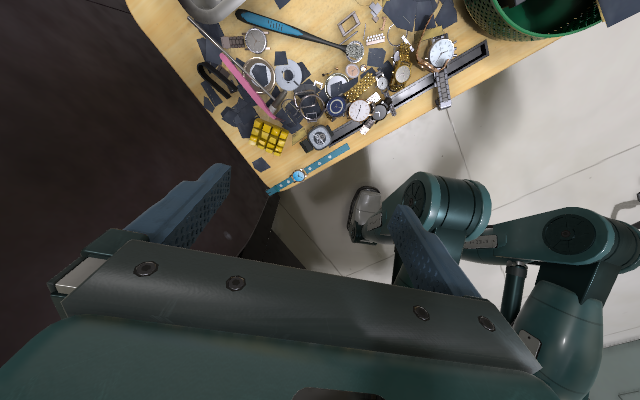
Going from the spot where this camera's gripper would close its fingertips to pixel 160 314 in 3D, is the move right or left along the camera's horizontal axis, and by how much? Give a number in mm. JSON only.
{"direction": "left", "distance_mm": 29}

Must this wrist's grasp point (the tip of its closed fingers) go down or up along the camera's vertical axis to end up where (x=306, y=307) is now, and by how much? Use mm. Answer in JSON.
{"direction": "down", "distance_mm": 27}

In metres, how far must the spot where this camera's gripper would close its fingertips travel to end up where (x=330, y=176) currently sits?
0.616

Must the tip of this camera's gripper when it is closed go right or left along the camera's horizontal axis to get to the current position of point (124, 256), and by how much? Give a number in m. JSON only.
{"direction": "left", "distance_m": 0.044}

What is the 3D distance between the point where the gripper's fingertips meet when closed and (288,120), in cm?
29.2

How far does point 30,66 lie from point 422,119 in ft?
2.460

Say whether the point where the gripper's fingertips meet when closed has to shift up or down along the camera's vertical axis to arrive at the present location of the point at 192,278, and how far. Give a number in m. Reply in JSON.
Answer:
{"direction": "down", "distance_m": 0.020}

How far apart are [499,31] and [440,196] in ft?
0.793

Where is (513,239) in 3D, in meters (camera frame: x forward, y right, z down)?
(0.493, 0.420, 0.086)

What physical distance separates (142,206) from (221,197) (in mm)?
191

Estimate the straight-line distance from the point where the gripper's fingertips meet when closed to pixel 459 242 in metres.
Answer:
0.292

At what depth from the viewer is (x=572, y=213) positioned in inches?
16.06

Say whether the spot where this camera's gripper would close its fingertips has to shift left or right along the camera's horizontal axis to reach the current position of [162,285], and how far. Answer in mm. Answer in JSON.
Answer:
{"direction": "left", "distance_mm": 32}

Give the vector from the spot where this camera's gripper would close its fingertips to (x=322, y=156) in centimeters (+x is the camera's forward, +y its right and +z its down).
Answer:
(28.9, 0.8, -8.4)

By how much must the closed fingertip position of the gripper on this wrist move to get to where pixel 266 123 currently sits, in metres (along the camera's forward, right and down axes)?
(0.241, -0.090, -0.132)

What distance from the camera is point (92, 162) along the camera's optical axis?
0.758 feet

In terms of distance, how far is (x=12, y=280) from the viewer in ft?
0.499

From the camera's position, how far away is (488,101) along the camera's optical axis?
2.140ft

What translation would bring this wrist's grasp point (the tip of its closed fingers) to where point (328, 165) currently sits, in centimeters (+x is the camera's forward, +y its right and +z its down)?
(29.9, 2.0, -6.8)

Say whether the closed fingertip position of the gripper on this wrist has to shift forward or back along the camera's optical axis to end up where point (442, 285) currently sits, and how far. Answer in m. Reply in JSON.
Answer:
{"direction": "back", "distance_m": 0.055}
